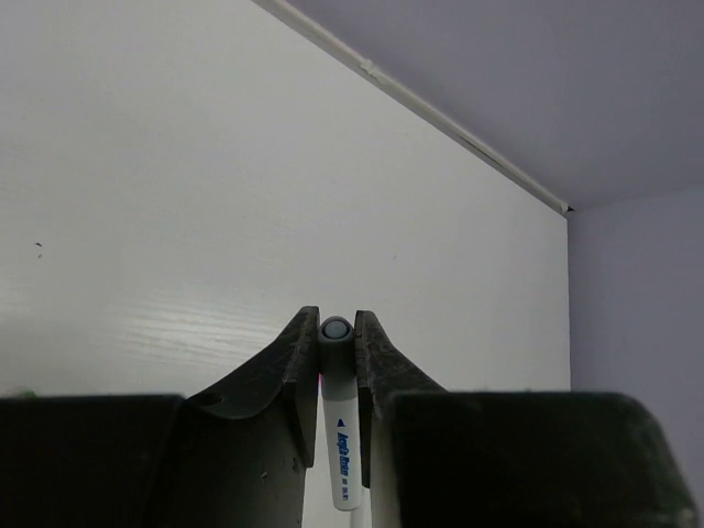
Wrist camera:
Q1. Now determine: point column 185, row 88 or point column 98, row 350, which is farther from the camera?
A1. Point column 185, row 88

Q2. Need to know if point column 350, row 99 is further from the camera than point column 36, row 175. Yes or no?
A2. Yes

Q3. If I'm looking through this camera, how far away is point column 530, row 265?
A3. Roughly 688 mm

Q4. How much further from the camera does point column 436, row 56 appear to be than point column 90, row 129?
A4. Roughly 191 mm

